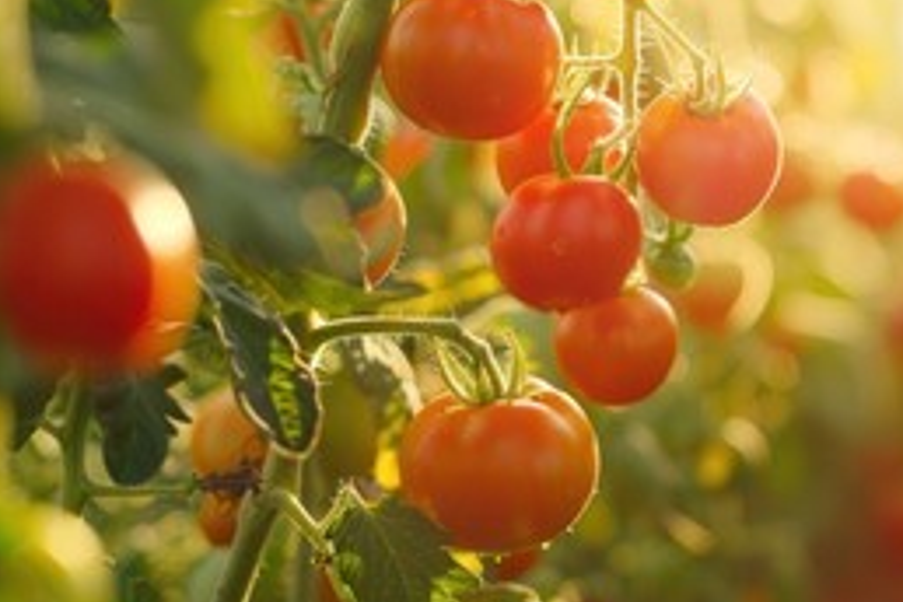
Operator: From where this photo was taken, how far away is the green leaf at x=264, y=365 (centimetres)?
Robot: Approximately 104.1 cm.
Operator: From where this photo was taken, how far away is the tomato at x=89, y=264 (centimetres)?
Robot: Approximately 77.5 cm.
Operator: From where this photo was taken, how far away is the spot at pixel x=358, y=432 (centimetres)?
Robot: Approximately 133.5 cm.
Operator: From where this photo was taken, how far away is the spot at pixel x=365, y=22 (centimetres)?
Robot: Approximately 113.4 cm.
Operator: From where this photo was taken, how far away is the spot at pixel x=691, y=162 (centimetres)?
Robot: Approximately 115.2 cm.
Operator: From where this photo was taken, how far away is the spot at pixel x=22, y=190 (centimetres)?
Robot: Approximately 77.8 cm.
